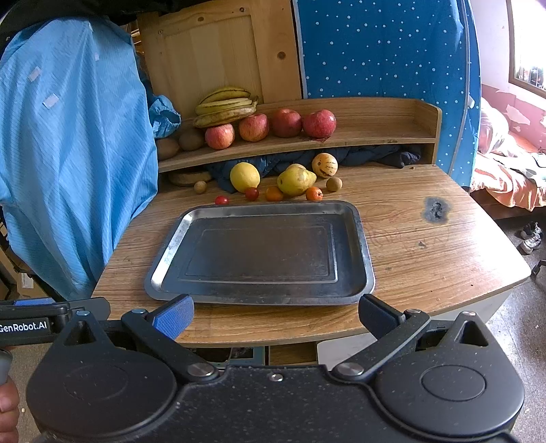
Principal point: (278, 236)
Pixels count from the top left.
Hey, could you tell me where the yellow-green pear sits relative to the gripper camera? Give me x, y, z in mm, with the axes defined as x right, y up, z backward.
(33, 89, -417)
position of the lemon wrt camera, x right, y up, z backward, units mm?
(-57, 106, -455)
